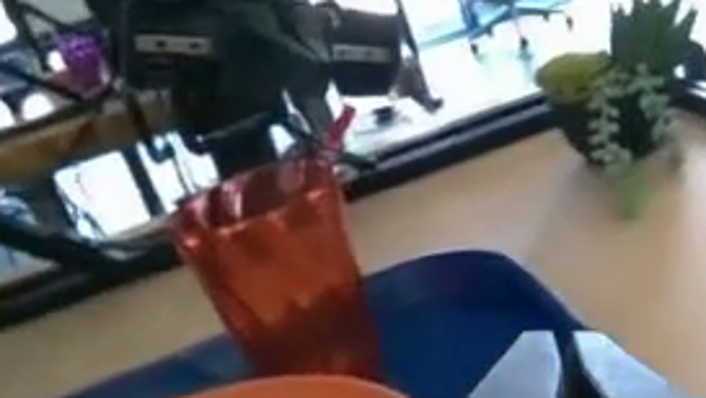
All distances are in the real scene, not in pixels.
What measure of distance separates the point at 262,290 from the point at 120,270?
1.296 feet

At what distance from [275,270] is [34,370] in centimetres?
32.9

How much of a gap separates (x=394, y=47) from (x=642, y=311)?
28.2cm

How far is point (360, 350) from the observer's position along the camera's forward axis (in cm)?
47.2

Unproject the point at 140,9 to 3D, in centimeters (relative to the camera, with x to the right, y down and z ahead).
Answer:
(-12.6, -11.6, 54.9)

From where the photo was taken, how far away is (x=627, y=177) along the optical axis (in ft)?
1.87

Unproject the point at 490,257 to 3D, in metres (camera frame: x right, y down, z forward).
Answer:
(0.082, 0.034, 0.487)

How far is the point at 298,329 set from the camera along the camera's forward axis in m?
0.46

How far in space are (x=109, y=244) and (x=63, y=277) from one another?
0.166 ft

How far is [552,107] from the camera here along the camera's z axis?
0.65 metres

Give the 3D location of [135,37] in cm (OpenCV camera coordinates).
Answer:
(-12.8, -9.8, 54.5)

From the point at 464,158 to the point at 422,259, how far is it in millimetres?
251

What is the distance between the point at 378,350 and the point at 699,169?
255mm

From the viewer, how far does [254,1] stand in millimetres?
567

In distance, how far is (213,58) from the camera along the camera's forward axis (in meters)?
0.56

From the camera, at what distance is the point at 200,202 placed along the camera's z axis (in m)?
0.48

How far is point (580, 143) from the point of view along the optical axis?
0.63m

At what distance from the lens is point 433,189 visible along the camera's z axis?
69.3 centimetres
